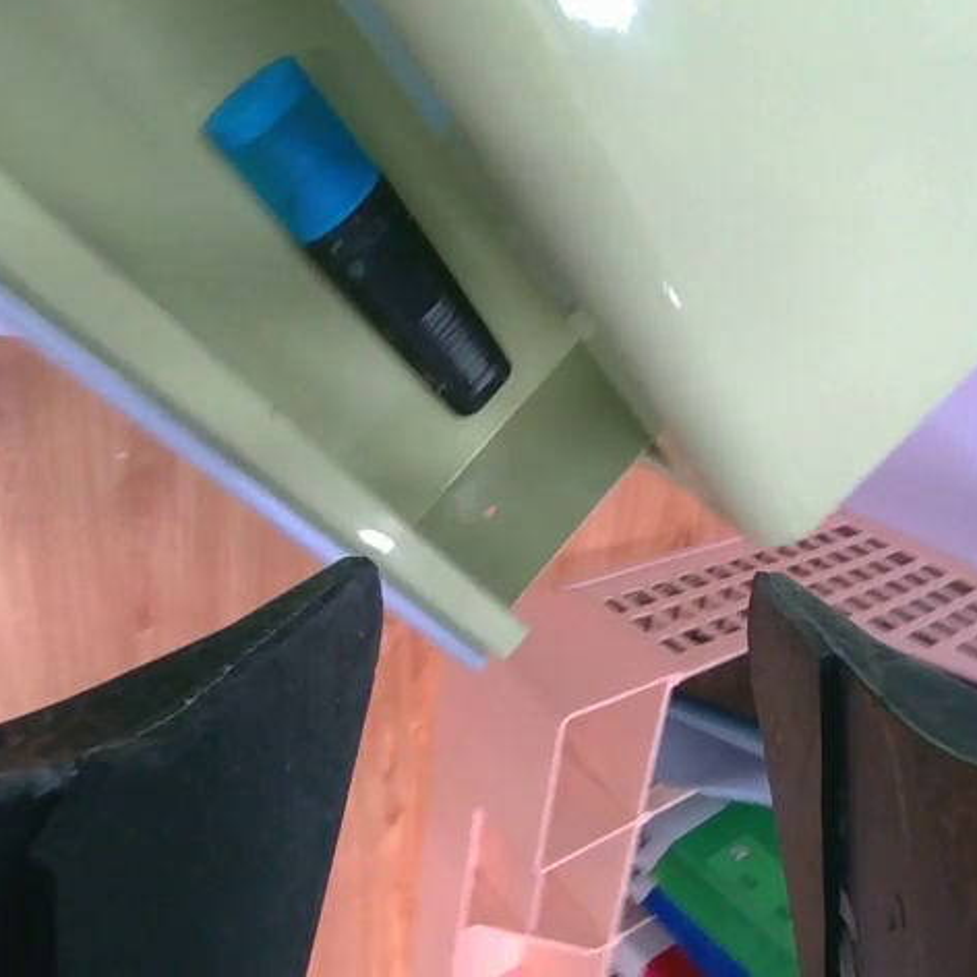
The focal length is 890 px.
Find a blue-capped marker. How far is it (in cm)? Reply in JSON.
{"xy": [278, 129], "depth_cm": 19.4}
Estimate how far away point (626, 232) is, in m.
0.159
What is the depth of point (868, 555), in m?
0.549
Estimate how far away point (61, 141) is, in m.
0.180
